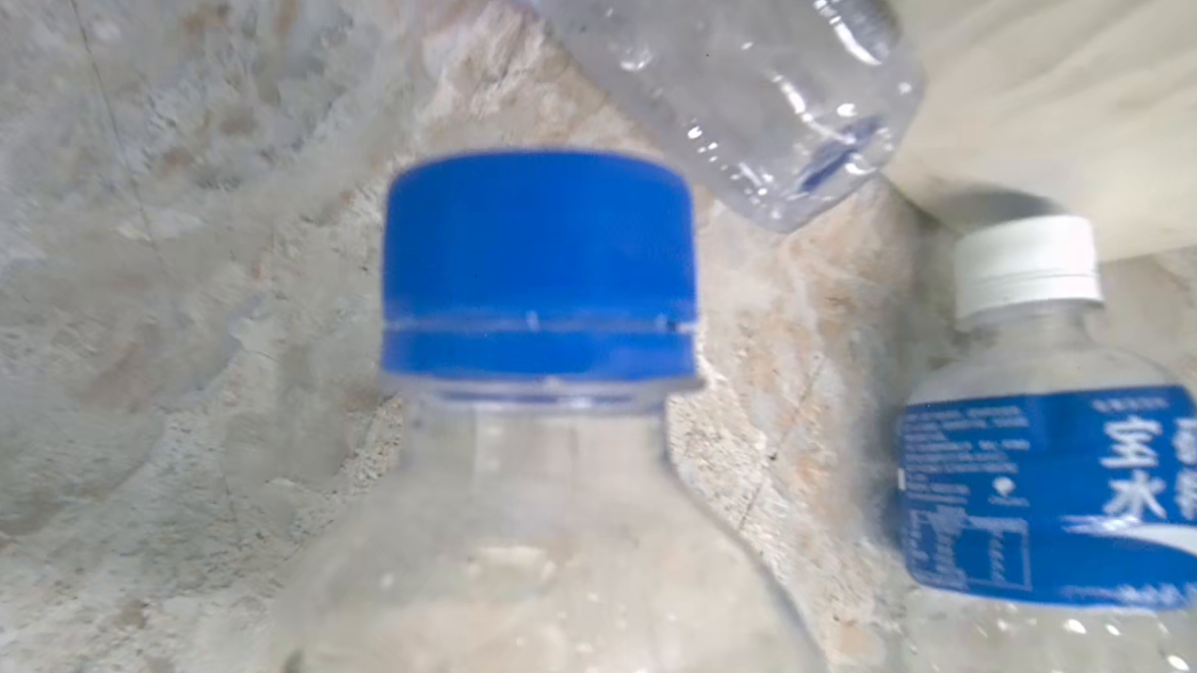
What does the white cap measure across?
0.020 m.

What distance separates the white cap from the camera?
0.173 m.

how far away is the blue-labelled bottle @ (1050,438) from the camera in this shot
0.156 m.

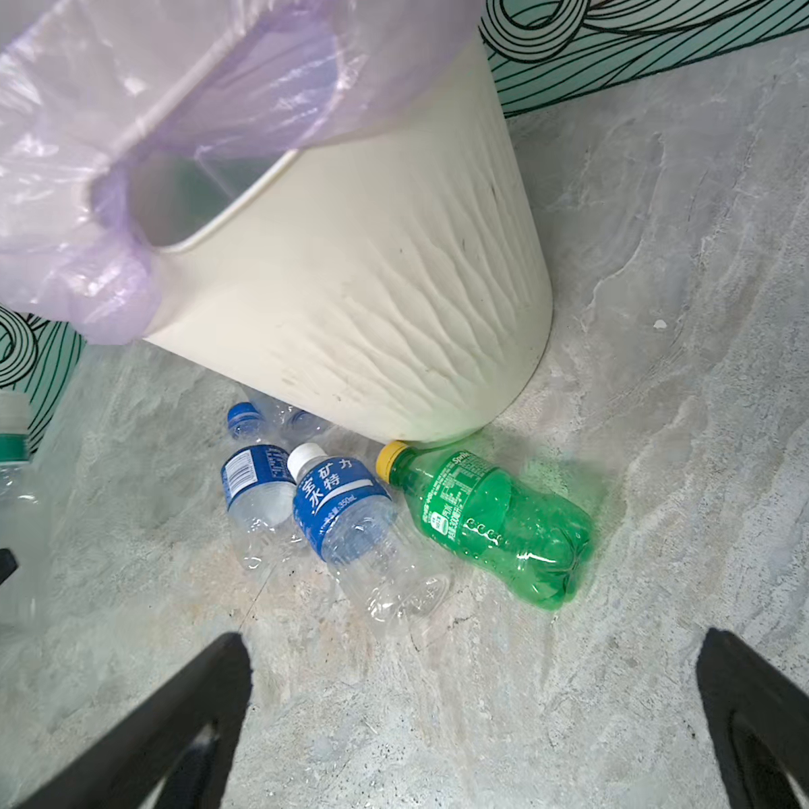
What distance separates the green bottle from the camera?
0.265 m.

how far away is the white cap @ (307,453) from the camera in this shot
0.371 m.

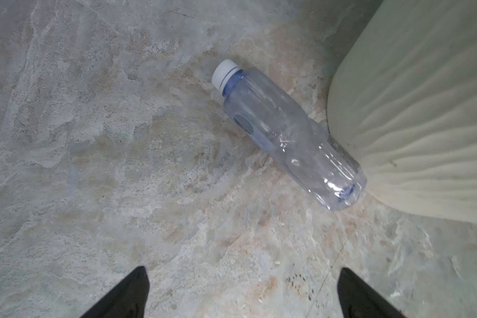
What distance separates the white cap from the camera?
0.212 m.

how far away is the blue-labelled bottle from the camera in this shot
0.195 m.

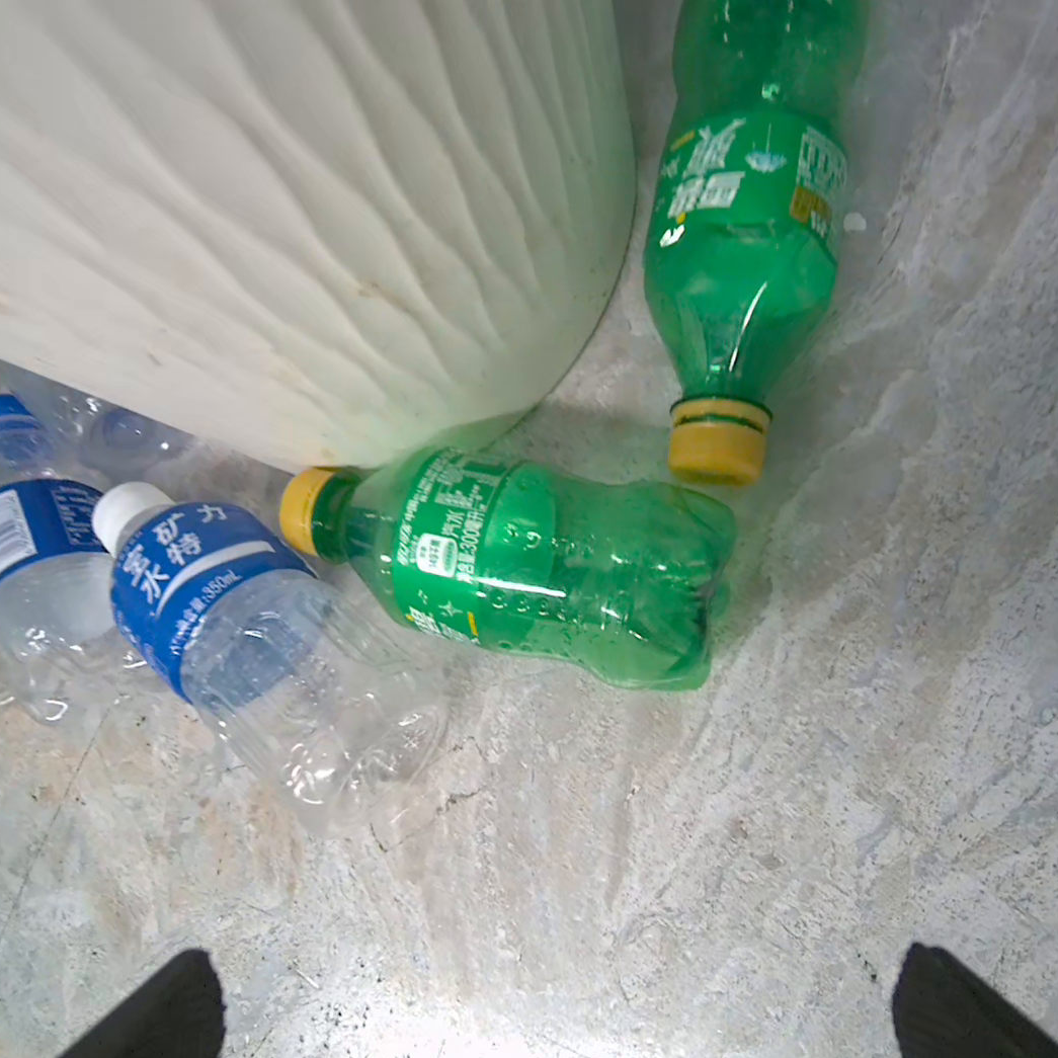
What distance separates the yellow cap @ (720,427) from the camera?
0.210 m.

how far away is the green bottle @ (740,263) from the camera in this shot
0.203 m.

